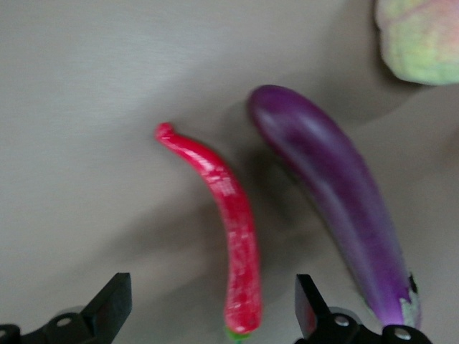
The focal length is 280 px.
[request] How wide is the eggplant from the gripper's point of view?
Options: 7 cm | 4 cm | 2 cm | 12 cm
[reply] 4 cm
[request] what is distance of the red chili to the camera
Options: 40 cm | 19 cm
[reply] 19 cm
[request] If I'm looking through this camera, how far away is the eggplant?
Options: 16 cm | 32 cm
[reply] 16 cm
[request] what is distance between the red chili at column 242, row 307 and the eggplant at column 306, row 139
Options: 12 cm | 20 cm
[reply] 12 cm
